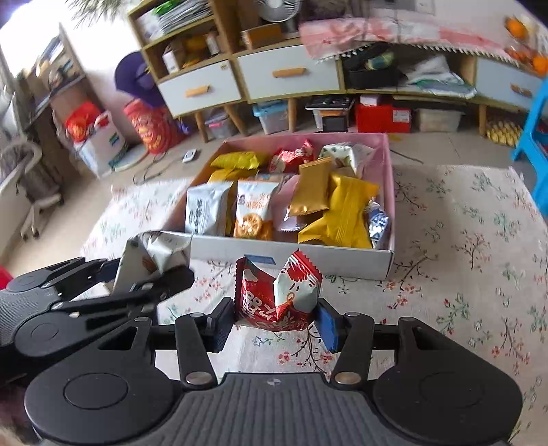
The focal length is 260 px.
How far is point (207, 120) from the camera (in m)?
1.098
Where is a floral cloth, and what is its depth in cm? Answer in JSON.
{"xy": [471, 270], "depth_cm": 20.5}
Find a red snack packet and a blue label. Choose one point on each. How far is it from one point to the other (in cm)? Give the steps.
Red snack packet: pixel (295, 288), depth ≈ 12.5 cm
Blue label: pixel (271, 260), depth ≈ 24.8 cm
Difference across the image ≈ 1.5 cm
Depth difference = 24.8 - 12.5 = 12.3 cm
Straight-line distance = sqrt(difference across the image^2 + depth difference^2) = sqrt(1.5^2 + 12.3^2) = 12.4 cm
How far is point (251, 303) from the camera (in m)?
0.125
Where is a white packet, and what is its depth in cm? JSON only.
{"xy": [206, 200], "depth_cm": 27.6}
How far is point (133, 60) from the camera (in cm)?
85.4
